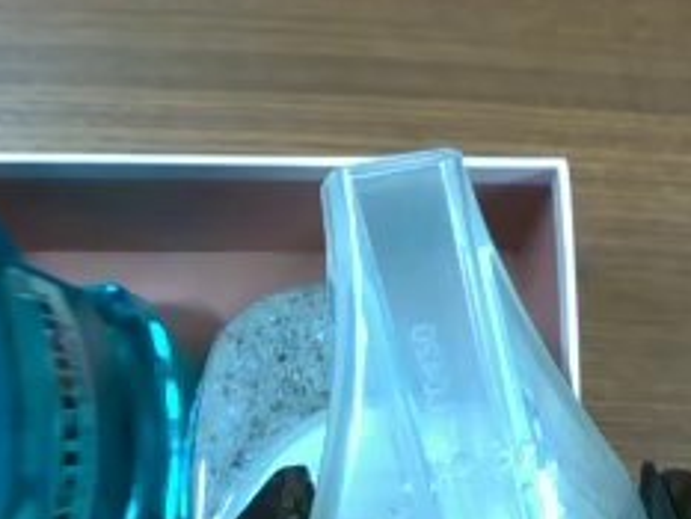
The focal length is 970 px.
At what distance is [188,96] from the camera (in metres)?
0.309

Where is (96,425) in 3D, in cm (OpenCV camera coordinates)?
(-4.8, 3.2, 20.6)

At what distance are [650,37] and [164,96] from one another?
157 millimetres

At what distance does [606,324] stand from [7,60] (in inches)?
7.98

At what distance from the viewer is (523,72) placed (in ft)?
0.990

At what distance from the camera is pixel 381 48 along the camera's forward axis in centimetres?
30.7

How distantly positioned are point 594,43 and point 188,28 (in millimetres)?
131

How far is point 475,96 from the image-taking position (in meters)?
0.301

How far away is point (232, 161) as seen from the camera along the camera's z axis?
0.207 m

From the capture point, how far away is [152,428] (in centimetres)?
23.9

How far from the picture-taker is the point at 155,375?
24.8 cm

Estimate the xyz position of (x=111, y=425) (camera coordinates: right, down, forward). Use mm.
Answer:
(-47, 34, 215)

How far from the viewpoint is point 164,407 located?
0.247 metres

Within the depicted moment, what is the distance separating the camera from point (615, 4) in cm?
30.5

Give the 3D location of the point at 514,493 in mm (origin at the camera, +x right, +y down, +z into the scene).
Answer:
(15, 21, 87)
